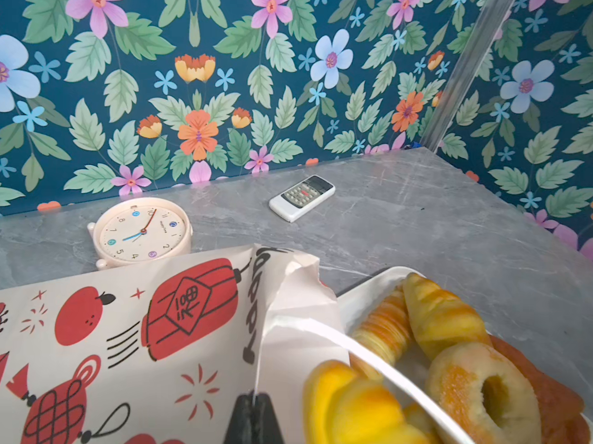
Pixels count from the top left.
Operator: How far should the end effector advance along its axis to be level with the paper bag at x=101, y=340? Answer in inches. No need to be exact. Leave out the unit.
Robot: 3
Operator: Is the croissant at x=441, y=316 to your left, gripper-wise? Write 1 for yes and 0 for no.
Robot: 0
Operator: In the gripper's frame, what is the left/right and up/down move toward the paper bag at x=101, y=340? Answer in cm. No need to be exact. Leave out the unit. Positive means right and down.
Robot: -10, 5
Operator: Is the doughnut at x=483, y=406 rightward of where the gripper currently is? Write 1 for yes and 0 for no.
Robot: 1
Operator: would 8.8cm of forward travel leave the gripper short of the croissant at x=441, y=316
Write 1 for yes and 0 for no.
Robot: 1
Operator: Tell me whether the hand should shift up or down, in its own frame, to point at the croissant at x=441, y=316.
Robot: down
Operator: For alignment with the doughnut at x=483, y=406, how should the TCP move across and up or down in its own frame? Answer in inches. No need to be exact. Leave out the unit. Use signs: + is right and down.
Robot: 7, 5
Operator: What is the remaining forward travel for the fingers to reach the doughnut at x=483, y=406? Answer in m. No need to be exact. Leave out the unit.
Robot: 0.10
